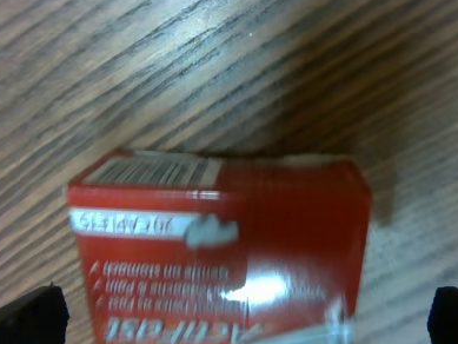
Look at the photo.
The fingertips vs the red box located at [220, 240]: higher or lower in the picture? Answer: lower
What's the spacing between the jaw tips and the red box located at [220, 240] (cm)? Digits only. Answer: 2.0
